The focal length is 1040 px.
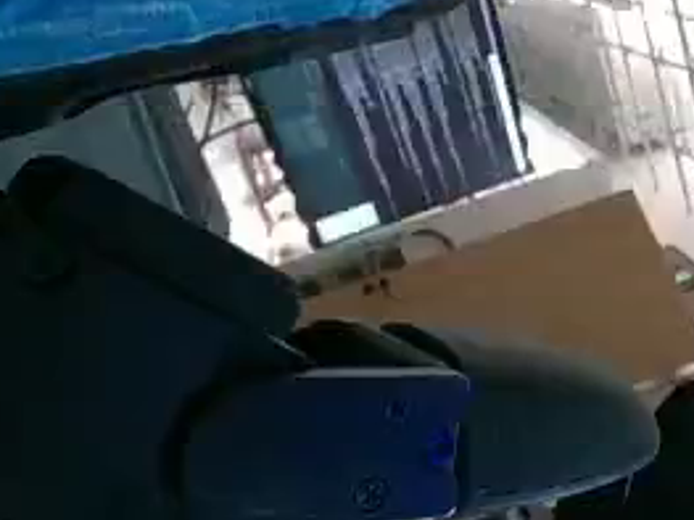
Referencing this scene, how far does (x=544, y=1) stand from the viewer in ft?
17.048

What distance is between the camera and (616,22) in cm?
513.7

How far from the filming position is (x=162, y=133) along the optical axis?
103.6 cm

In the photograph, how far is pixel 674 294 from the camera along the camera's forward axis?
369.0cm

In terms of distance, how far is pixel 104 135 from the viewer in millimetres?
902

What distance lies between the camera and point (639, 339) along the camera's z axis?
3.624 m

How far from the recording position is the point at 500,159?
1440 mm

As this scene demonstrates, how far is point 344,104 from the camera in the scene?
1350mm

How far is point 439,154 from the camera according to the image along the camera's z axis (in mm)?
1416
